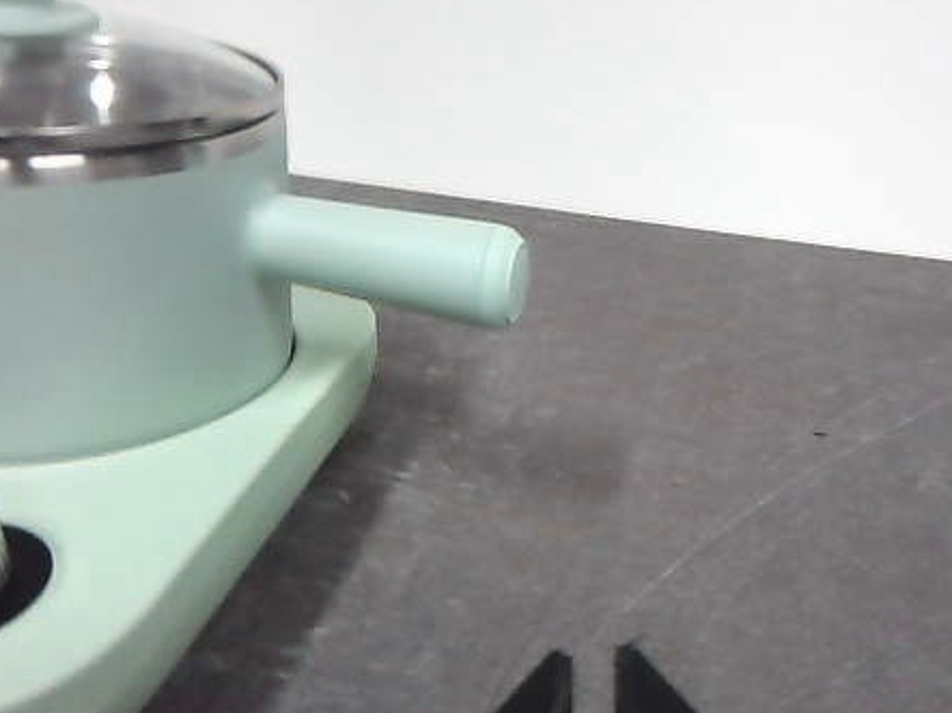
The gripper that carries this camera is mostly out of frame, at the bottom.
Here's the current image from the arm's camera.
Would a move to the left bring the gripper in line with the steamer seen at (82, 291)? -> yes
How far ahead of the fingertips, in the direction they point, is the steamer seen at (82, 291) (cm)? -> 15.9 cm
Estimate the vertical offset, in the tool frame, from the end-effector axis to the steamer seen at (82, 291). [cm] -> up by 1.6 cm
